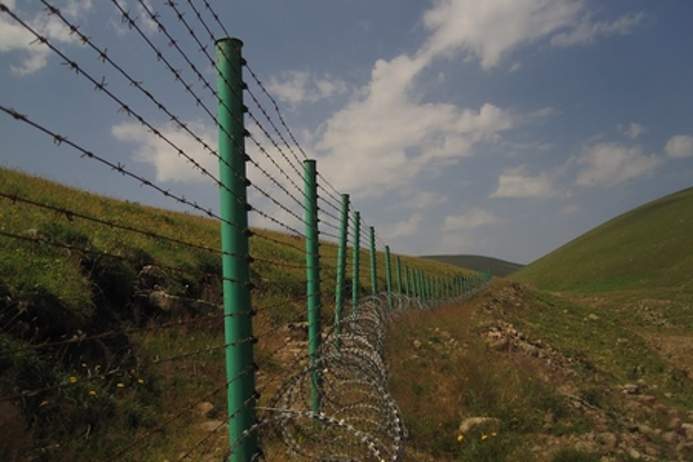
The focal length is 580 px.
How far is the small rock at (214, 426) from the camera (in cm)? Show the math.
Opposite edges: (203, 430), (224, 420)
Real span ≈ 21.6 cm
Apparent span = √((224 - 203)² + (430 - 420)²) = 23 px
Depth = focal length × real span / apparent span = 580 × 21.6 / 23 = 544.7 cm
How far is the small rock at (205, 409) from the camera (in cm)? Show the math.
Opposite edges: (196, 409), (215, 409)
Real span ≈ 19.2 cm
Apparent span = 215 - 196 = 19 px
Depth = focal length × real span / apparent span = 580 × 19.2 / 19 = 586.1 cm
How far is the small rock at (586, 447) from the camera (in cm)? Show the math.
Opposite edges: (574, 445), (596, 449)
Real span ≈ 22.8 cm
Apparent span = √((596 - 574)² + (449 - 445)²) = 22 px
Depth = focal length × real span / apparent span = 580 × 22.8 / 22 = 601.1 cm
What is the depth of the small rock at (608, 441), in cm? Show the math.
Opposite edges: (598, 439), (617, 439)
Real span ≈ 20.4 cm
Apparent span = 617 - 598 = 19 px
Depth = focal length × real span / apparent span = 580 × 20.4 / 19 = 622.7 cm
